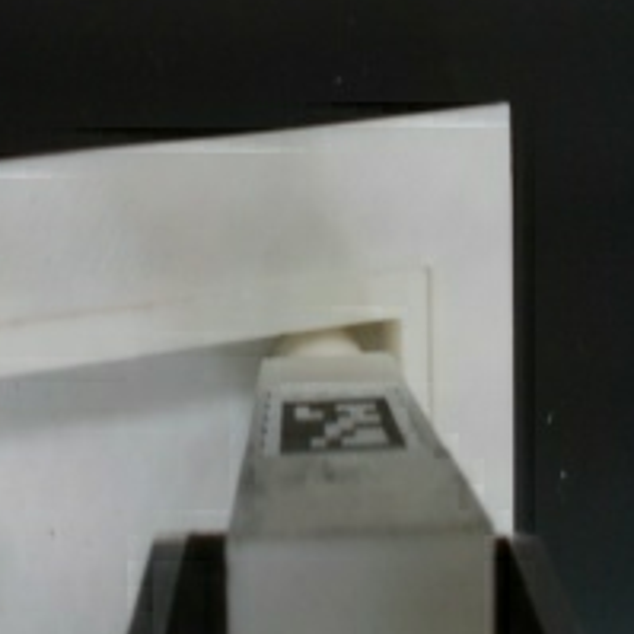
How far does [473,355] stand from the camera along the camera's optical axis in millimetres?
127

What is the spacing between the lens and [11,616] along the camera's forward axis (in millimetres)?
146

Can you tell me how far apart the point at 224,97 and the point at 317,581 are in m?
0.099

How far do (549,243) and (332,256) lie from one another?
0.247 ft

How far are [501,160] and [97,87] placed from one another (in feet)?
0.351

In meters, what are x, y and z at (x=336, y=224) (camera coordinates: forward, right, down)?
(0.120, 0.005, -0.012)

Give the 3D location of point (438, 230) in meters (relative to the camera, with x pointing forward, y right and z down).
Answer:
(0.123, 0.030, -0.012)

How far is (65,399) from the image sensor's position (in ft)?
0.461

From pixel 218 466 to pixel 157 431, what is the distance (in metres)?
0.018

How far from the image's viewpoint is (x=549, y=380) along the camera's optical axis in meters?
0.159

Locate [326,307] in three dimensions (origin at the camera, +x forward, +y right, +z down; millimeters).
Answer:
(122, 2, -1)

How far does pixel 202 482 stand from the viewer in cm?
14.8

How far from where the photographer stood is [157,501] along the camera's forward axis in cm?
14.7

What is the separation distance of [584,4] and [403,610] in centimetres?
13.1

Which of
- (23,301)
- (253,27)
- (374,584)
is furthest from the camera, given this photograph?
(253,27)

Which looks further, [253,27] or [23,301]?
[253,27]

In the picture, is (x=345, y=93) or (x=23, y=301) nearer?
(x=23, y=301)

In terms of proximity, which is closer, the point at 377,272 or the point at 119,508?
the point at 377,272

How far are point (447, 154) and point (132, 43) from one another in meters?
0.086

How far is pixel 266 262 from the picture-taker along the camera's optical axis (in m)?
0.119

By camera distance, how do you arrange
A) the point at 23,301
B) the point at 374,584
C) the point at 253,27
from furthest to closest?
the point at 253,27 → the point at 23,301 → the point at 374,584

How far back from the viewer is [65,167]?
11.2 cm

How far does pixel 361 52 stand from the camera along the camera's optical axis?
5.62 inches
